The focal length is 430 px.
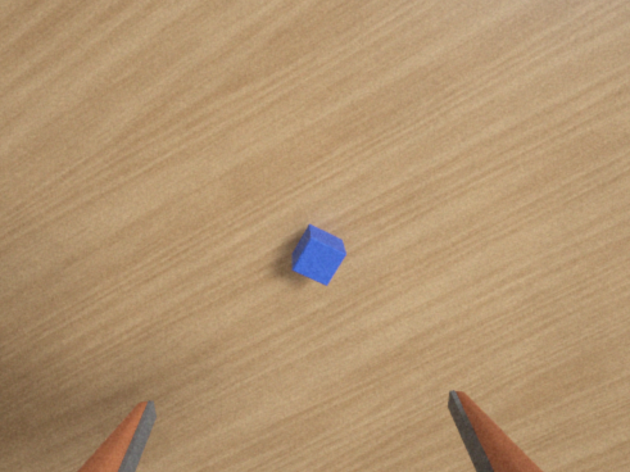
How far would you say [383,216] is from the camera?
0.219 meters

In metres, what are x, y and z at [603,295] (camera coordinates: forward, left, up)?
(0.244, -0.163, -0.034)

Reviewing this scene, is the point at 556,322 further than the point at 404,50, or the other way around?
the point at 556,322

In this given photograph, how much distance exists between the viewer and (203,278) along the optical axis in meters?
0.227

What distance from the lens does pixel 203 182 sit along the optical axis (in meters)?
0.207

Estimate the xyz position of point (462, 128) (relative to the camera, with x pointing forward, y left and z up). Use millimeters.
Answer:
(205, -70, 51)

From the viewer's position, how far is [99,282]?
22.4cm

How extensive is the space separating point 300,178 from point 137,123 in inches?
3.11

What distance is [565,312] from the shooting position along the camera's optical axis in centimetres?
24.7

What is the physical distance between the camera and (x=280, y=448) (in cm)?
27.5

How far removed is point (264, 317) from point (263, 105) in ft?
0.371

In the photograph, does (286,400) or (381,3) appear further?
(286,400)

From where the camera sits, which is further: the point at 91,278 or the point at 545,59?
the point at 91,278

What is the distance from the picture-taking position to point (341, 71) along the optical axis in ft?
0.629

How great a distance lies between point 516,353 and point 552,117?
0.136 metres

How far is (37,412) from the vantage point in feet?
0.832

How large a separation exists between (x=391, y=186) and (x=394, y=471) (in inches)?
7.75
